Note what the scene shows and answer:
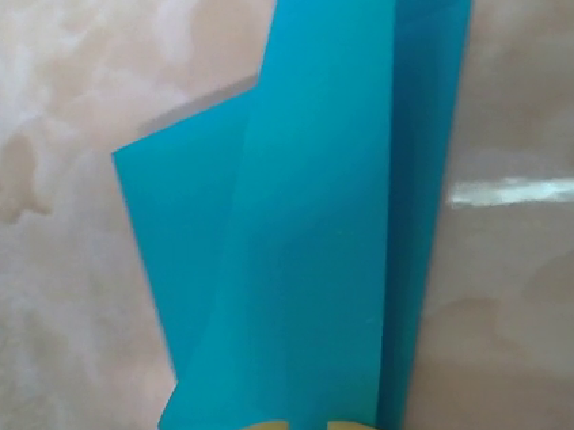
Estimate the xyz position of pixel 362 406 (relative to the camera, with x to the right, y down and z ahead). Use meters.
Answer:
(0.013, 0.032, 0.088)

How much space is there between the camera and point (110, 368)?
0.150m

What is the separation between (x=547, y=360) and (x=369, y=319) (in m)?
0.027

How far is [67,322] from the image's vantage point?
0.164 metres

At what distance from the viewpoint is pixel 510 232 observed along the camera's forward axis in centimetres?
7.3

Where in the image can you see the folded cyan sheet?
(307, 227)

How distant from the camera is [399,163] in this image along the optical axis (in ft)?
0.269

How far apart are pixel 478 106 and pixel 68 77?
113mm

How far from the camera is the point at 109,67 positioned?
13.2 cm

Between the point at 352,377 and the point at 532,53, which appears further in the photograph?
the point at 352,377

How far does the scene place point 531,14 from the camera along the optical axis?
0.222 feet

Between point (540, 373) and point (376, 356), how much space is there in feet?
0.083

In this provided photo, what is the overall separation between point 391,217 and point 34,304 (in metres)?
0.141

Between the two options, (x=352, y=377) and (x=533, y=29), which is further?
(x=352, y=377)

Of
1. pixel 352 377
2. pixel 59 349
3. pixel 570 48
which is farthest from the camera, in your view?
pixel 59 349

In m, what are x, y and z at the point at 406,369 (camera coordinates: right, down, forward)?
(0.020, 0.025, 0.086)

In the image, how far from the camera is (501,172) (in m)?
0.073

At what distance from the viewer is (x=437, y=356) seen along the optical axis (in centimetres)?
8.2
